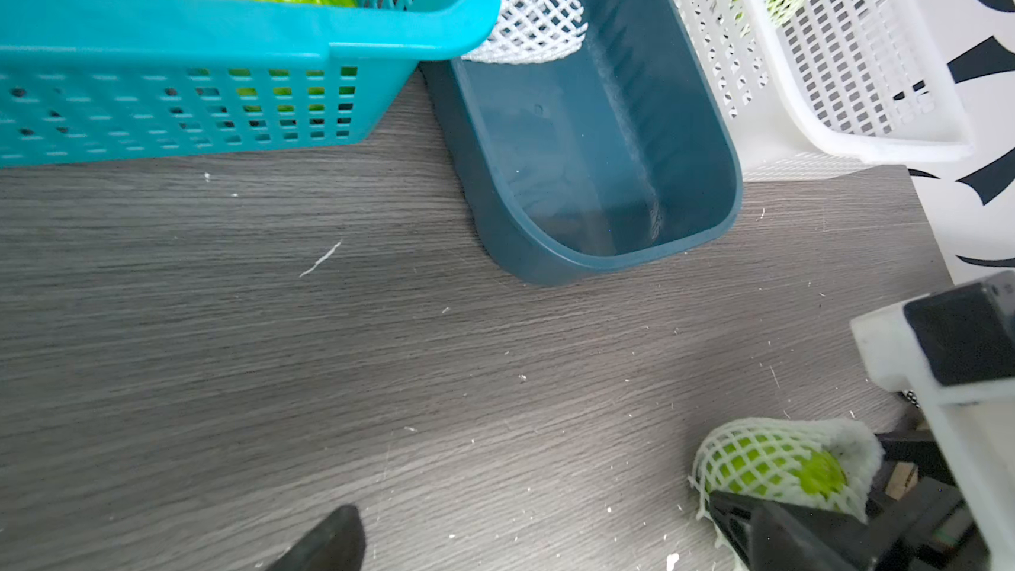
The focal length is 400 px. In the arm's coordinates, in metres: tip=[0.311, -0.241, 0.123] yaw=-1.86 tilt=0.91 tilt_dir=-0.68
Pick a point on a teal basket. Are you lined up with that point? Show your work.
Teal basket: pixel (196, 93)
Going straight down, the gripper lands at: (448, 494)
Gap right in the image ≈ -0.107 m
Gap up in the image ≈ 0.120 m
Image right, in the arm's axes = (cos(yaw), sin(yaw)) = (cos(-1.86), sin(-1.86)) = (-0.285, -0.958)
Image up, in the arm's axes = (-sin(yaw), cos(yaw)) = (0.958, -0.285)
Move = gap right * image right + gap up * image up = -0.107 * (-0.285, -0.958) + 0.120 * (0.958, -0.285) = (0.145, 0.068) m
Target = tip + move = (0.311, -0.241) + (0.145, 0.068) = (0.456, -0.173) m
Distance to move = sqrt(0.145^2 + 0.068^2) = 0.160 m
Lined up (within 0.02 m)? 0.160 >= 0.02, so no
